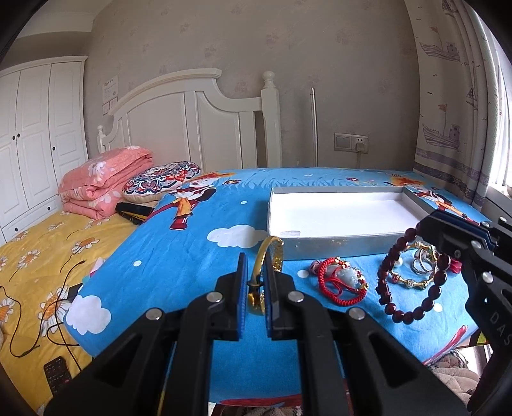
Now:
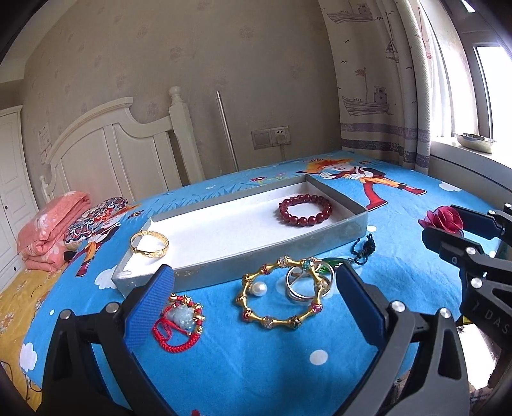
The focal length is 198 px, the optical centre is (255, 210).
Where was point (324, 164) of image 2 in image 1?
[404, 181]
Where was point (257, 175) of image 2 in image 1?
[349, 175]
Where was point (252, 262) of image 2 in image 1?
[392, 242]
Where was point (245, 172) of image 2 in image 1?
[338, 170]
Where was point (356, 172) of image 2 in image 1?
[431, 195]
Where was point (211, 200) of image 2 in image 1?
[331, 187]
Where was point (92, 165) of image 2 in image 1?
[164, 126]
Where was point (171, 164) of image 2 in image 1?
[251, 144]
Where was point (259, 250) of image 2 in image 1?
[400, 233]
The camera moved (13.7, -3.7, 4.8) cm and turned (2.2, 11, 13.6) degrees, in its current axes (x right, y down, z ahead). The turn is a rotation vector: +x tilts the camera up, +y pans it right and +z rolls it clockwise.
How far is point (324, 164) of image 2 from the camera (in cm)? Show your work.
Match in image 1: (404, 181)
Lens distortion: too large to triangulate
Depth: about 49.6 cm
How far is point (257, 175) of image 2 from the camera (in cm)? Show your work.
Match in image 1: (349, 175)
Lens distortion: too large to triangulate
Depth: about 51.8 cm
